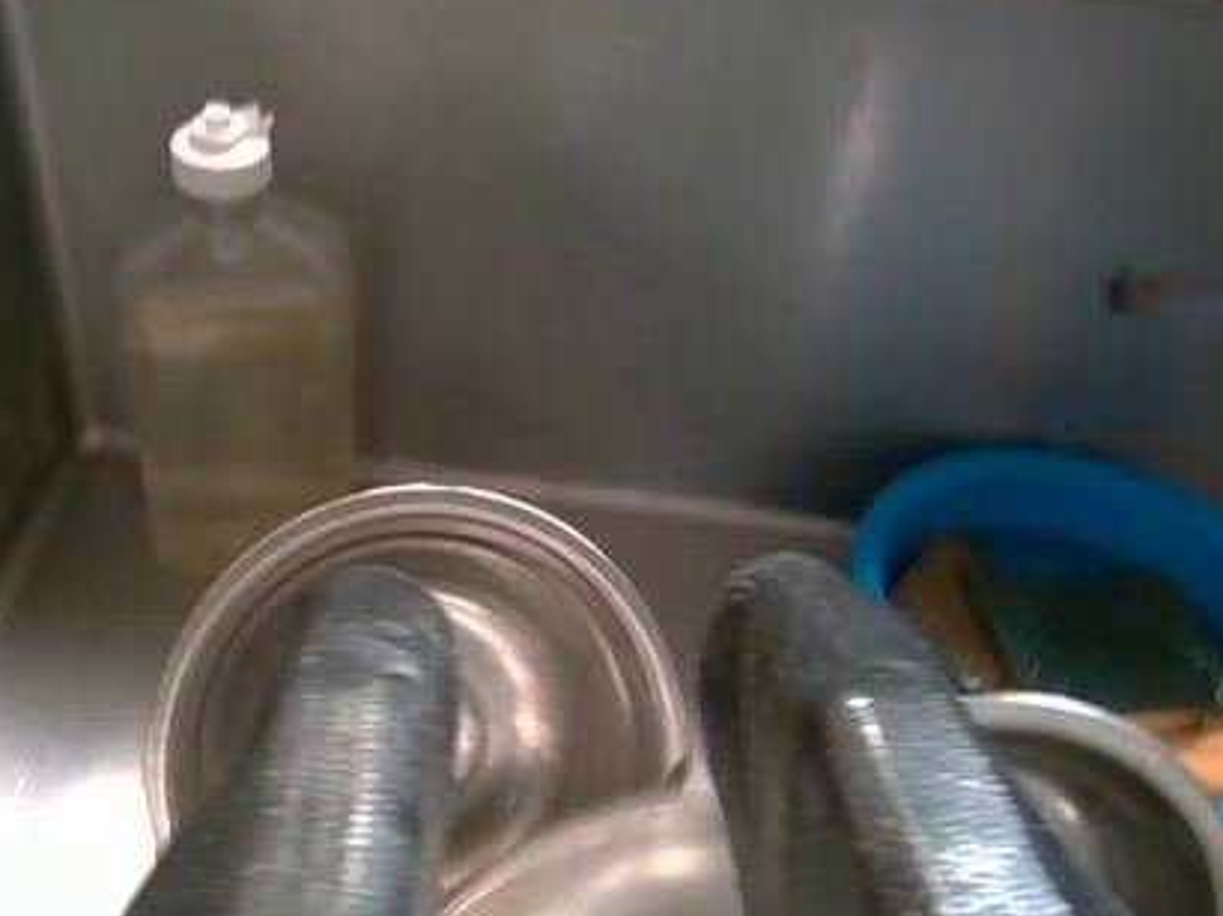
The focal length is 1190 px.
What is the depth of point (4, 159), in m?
0.370
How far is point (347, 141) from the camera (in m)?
0.378
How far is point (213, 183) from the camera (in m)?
0.330
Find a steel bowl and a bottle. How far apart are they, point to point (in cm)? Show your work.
Steel bowl: at (487, 693), depth ~ 35.0 cm
Bottle: at (231, 335), depth ~ 36.2 cm
Gap in the image plane ~ 13.4 cm
Depth gap = 36.2 - 35.0 = 1.2 cm
Distance = sqrt(gap in the image plane**2 + depth gap**2) = sqrt(13.4**2 + 1.2**2) = 13.5 cm
